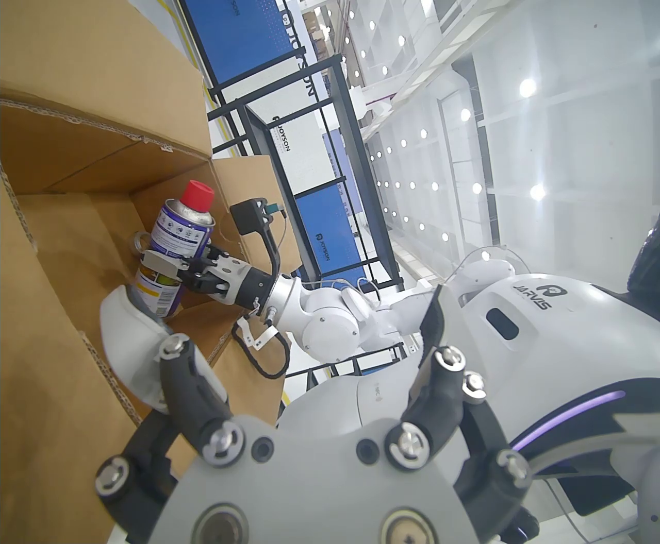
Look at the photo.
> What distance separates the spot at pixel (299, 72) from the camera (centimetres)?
73.3 centimetres
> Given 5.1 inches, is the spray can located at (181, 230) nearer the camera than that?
no
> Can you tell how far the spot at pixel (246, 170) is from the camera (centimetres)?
43.7 centimetres
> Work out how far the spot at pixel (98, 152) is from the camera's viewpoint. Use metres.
0.228 metres
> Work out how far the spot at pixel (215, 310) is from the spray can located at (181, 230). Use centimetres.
14.7 centimetres
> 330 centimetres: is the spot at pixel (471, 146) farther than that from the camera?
yes
